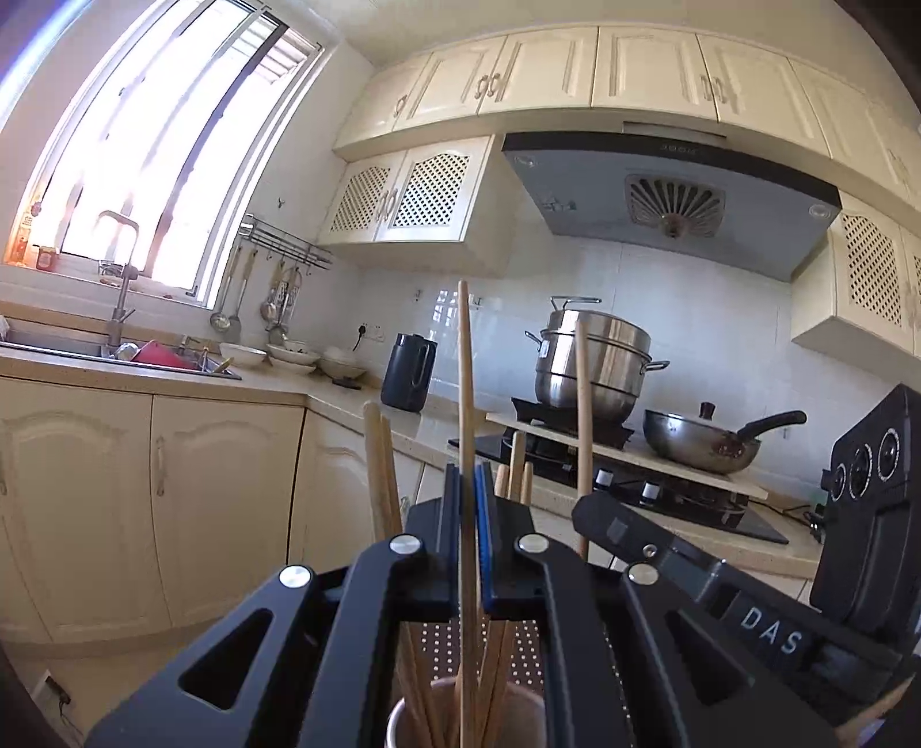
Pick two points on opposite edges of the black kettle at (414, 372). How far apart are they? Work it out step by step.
Actual span ≈ 13.8 cm
Edge pixels: (387, 366), (430, 377)
Span in the image = √((430 − 387)² + (377 − 366)²) = 44 px
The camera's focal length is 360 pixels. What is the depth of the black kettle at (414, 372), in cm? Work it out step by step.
Depth = focal length × actual span / span in the image = 360 × 13.8 / 44 = 112.9 cm
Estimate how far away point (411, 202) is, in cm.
114.2
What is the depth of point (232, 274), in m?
1.087
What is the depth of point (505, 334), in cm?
129.0
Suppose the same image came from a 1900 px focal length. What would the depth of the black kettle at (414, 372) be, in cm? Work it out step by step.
Depth = focal length × actual span / span in the image = 1900 × 13.8 / 44 = 595.9 cm
